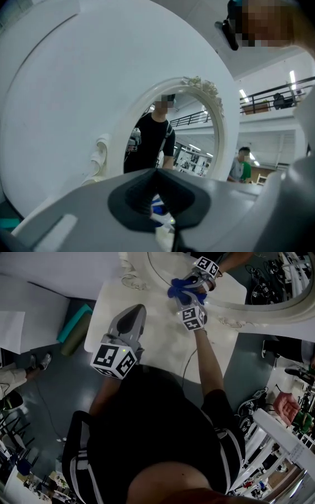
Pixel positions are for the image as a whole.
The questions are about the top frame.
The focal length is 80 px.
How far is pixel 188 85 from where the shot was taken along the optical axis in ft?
1.06

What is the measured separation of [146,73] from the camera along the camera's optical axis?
0.28 metres

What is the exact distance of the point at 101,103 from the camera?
23.5cm

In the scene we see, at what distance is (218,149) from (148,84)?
1.547ft

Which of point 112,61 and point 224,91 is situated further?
point 224,91

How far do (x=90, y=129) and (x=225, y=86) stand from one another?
87.2 cm

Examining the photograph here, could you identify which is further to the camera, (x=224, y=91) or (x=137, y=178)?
(x=224, y=91)

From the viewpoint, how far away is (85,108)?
217 millimetres

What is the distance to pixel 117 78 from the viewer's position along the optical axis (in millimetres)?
252

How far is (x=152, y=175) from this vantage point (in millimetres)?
96

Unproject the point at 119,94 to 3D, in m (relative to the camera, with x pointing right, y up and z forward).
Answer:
(-0.126, 0.106, 0.254)

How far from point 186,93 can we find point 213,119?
0.21 metres

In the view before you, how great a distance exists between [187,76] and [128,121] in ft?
1.10

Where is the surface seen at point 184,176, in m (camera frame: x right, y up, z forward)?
(0.030, -0.055, 0.080)

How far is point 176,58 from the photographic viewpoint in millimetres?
350

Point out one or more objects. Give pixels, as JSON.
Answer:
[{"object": "mirror", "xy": [179, 140]}]

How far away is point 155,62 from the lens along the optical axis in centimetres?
30.5

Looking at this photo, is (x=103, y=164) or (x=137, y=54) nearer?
(x=103, y=164)
